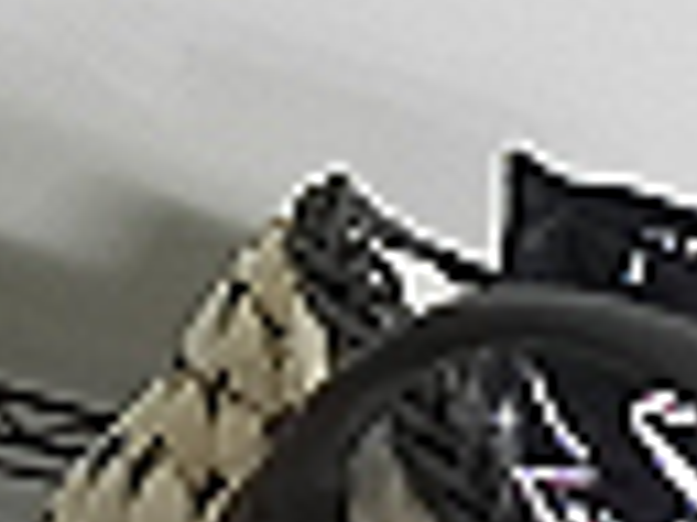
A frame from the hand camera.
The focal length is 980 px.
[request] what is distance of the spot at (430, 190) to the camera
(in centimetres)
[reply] 46.8 centimetres
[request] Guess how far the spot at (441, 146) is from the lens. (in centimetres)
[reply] 45.3 centimetres
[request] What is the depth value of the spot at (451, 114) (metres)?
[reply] 0.444 metres
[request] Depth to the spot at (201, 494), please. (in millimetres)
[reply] 208 millimetres
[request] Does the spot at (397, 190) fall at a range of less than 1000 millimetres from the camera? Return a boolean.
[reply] true
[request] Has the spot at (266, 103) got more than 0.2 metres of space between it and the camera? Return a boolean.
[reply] true
